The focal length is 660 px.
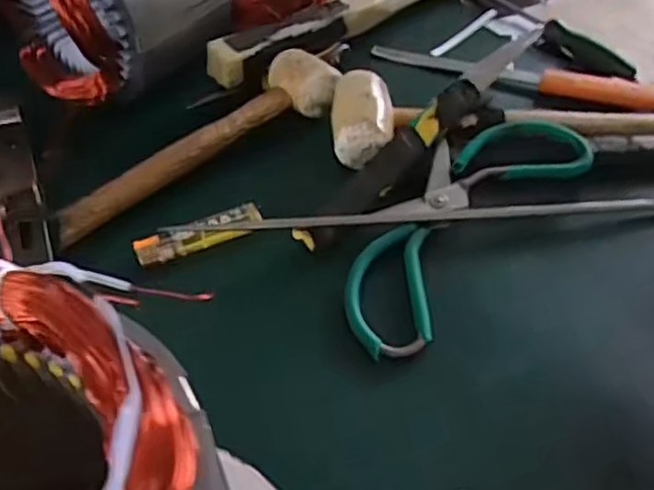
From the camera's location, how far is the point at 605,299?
437 mm

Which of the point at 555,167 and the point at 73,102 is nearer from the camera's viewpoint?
the point at 555,167

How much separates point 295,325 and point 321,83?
201mm

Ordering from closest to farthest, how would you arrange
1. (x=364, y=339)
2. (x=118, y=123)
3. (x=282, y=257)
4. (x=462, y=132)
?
1. (x=364, y=339)
2. (x=282, y=257)
3. (x=462, y=132)
4. (x=118, y=123)

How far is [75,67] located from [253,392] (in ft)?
1.026

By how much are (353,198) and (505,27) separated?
0.297 meters

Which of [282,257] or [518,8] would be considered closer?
[282,257]

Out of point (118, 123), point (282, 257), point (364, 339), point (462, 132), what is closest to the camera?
point (364, 339)

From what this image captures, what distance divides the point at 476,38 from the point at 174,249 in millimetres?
377

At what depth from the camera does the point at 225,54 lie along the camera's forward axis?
0.516 m

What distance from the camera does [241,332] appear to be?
41.7cm

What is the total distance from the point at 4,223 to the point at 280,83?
0.228m

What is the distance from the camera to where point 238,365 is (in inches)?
16.17

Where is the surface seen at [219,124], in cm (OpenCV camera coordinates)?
(-8.1, -9.1, 49.3)

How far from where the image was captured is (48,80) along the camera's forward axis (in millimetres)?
533

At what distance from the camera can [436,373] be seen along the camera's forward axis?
0.392m

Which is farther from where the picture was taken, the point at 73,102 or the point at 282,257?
the point at 73,102

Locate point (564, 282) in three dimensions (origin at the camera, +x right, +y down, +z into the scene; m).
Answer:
(0.165, 0.026, 0.457)

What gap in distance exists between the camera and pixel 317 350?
40.4 cm

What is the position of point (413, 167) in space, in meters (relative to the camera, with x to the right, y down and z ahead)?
(0.062, -0.055, 0.467)

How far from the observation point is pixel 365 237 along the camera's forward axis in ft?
1.423

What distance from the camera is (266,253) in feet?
1.425

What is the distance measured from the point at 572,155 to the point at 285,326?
0.790 feet
